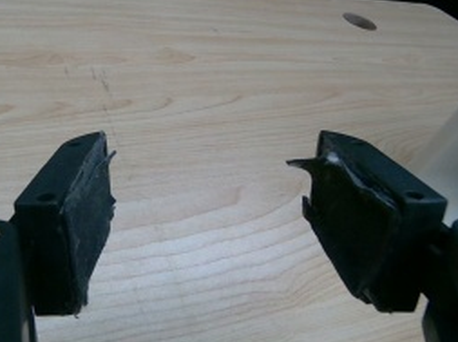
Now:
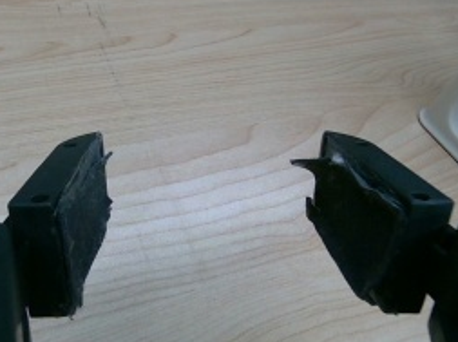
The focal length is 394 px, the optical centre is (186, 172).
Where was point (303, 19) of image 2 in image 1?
[287, 88]
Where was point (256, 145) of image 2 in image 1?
[243, 206]
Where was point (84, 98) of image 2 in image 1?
hidden
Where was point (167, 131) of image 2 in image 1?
[162, 190]
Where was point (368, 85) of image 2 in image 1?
hidden
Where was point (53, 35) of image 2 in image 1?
[60, 96]
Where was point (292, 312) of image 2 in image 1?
out of view
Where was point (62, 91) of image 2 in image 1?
hidden
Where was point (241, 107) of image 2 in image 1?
[230, 169]
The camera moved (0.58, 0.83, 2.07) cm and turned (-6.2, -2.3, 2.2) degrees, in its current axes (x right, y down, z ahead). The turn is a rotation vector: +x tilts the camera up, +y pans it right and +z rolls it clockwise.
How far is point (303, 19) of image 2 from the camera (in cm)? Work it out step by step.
Match in image 1: (287, 88)
Lens distortion: small
Without the rotation = (287, 88) rotated by (6.2, 2.3, -2.2) degrees = (303, 37)
Disparity in y = 37 - 19 = 18 px
Pixels from centre = 37 - 172 = -135 px
Depth = (focal length · move down - pixels from centre · move ahead) / disparity = (394 · 0.83 - (-135) · 2.07) / 18 = (327.02 - (-279.45)) / 18 = 606.47 / 18 = 33.7 cm
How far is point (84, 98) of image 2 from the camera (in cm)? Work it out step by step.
Match in image 1: hidden, so can't triangulate
Depth by eye ≈ 23.0 cm
